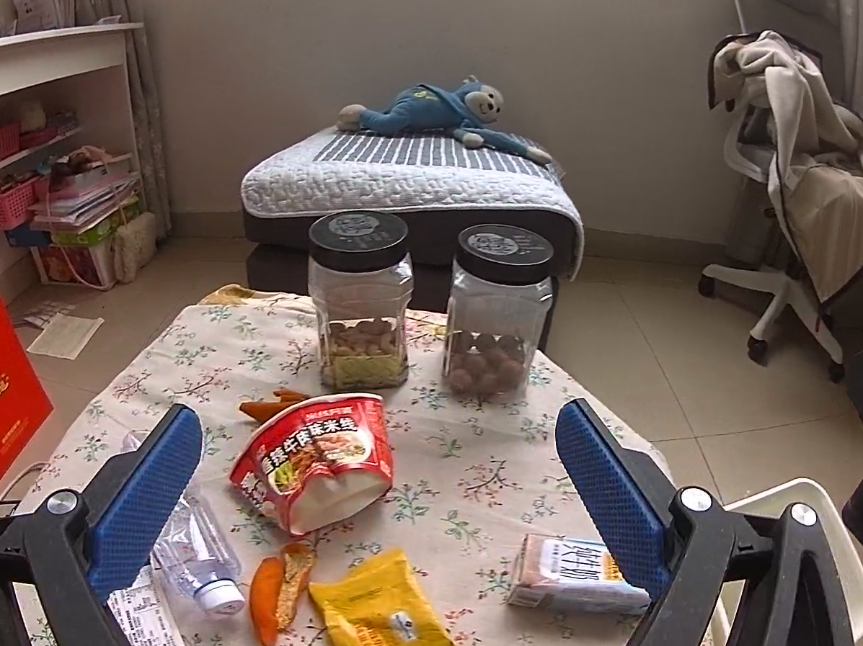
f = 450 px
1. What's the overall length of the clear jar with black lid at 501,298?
170 millimetres
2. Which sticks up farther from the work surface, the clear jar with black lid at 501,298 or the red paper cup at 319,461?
The clear jar with black lid
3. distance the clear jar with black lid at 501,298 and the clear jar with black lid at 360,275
124 millimetres
